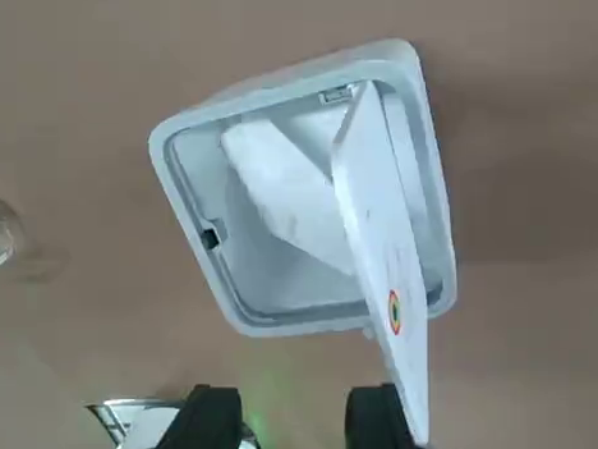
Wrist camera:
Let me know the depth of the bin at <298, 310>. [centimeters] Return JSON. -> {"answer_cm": 33.4}
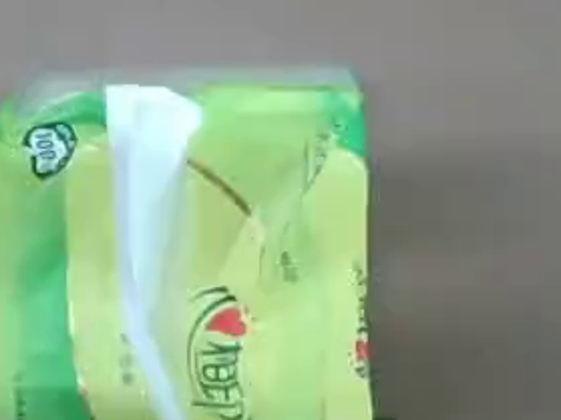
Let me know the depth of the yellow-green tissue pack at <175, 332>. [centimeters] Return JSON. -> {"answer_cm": 17.5}
